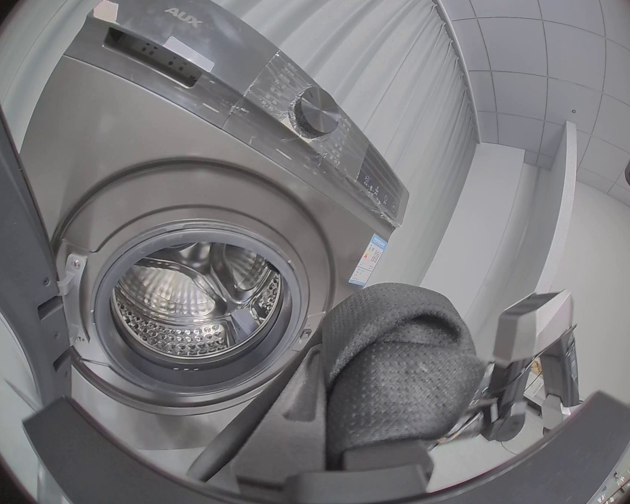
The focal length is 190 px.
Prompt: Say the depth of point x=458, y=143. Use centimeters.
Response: Approximately 160.6cm.

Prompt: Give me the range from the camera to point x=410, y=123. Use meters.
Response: Around 1.033m.

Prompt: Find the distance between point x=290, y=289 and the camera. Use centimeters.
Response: Around 31.0cm.

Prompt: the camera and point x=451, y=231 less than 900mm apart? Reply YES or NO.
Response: NO.

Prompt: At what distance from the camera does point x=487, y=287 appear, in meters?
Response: Around 1.781m.

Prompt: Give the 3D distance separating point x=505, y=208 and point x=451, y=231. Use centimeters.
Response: Approximately 80.4cm.

